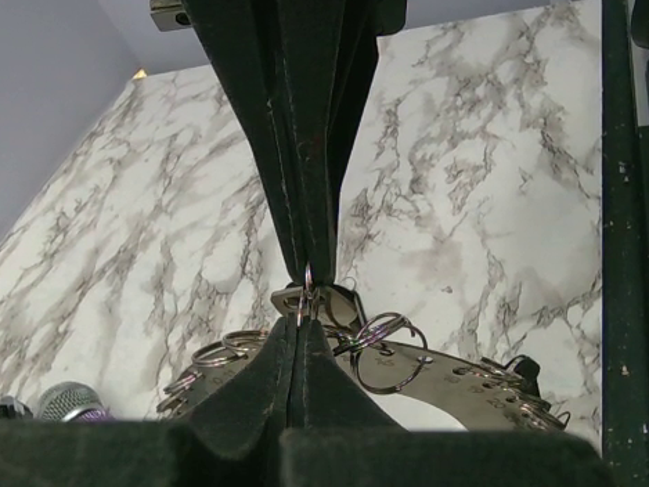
So how far away from us is the point at (479,300) in this picture? Roughly is fine. Don't use digits.
Answer: Forty centimetres
How far does the point at (479,300) sit from the point at (530,292)? Roughly is fine. Don't use digits.
Answer: Four centimetres
What is the depth value of the point at (130,104)? Roughly is fine. Don't use digits.
Answer: Eighty-six centimetres
How far off is the point at (150,79) from the point at (13,180)? Roughly is fine. Don't use digits.
Answer: Twenty-eight centimetres
I need the actual distance from the point at (623,213) to the point at (53,50), not the on-screen one. Roughly is fine. Don't use digits.
Answer: Seventy-eight centimetres
i need the depth for the point at (150,79)
Roughly is fine. Don't use digits.
Answer: Eighty-nine centimetres
Work out how far the point at (53,50) is from the camera's viewpoint. Roughly is fine. Don't use digits.
Answer: Eighty centimetres
